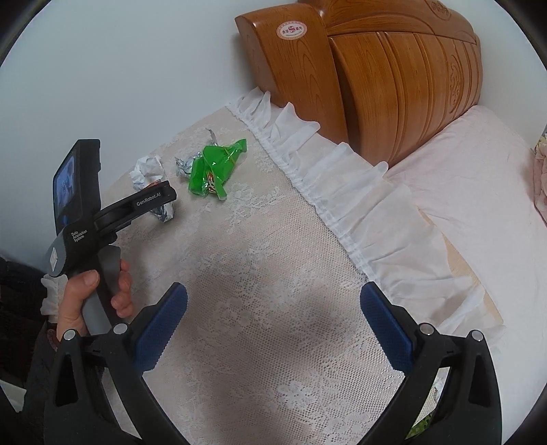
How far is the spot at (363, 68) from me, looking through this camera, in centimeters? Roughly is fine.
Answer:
31 centimeters.
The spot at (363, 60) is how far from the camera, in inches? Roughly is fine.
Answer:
12 inches.
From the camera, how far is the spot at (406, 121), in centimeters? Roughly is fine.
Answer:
44 centimeters.
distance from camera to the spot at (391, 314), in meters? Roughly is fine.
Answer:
0.08 meters.
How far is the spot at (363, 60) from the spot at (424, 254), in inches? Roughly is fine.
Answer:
15 inches.
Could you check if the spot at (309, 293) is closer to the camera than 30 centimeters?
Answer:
Yes.
